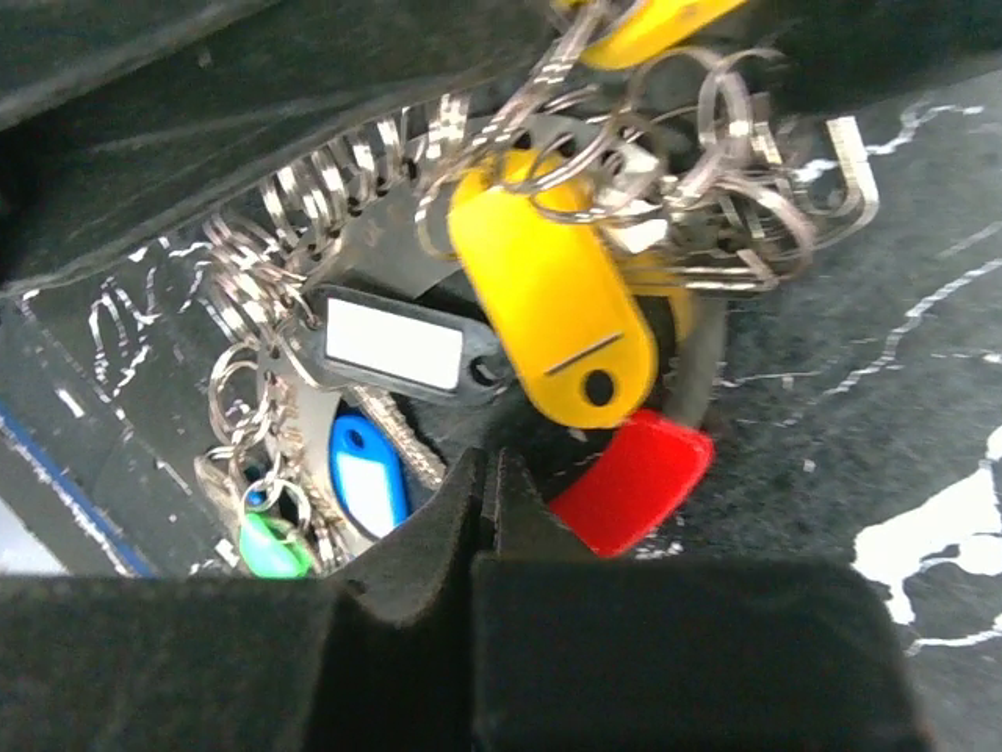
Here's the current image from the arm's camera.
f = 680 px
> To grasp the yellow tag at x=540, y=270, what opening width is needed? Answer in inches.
~0.9 inches.
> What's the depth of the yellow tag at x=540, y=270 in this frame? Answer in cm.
~10.8 centimetres.
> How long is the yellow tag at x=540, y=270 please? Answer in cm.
~4.1 centimetres.
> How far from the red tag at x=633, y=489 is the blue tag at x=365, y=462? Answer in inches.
~2.8 inches.
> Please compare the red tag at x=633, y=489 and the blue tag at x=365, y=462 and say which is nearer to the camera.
The red tag.
